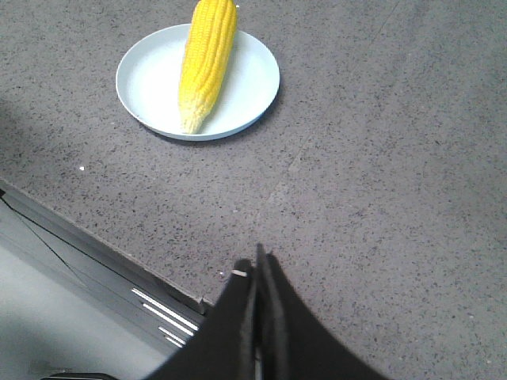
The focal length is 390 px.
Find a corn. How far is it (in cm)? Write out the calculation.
Location: (208, 47)
Endpoints: (183, 60), (225, 70)
Span in the image = sqrt((225 - 183)^2 + (70 - 60)^2) = 43 px
Real span: about 4.6 cm
Distance from the camera = focal length * real span / span in the image = 390 * 4.6 / 43 = 41.7 cm
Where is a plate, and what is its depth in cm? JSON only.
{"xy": [148, 70], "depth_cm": 46.0}
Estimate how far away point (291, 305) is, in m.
0.085
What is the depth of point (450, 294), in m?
0.332
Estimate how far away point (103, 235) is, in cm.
34.7
